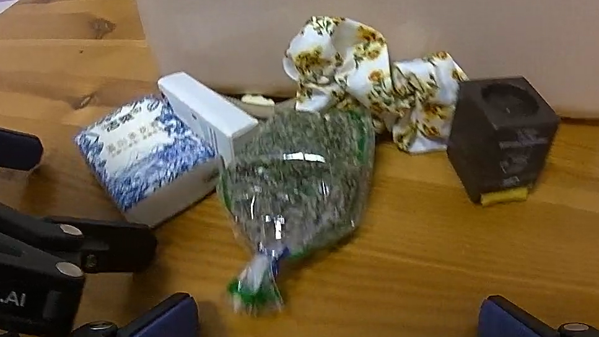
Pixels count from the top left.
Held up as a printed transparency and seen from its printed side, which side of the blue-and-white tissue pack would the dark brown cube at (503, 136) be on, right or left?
right

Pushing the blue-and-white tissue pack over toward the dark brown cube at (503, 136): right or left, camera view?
right

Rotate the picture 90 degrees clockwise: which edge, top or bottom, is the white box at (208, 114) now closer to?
top

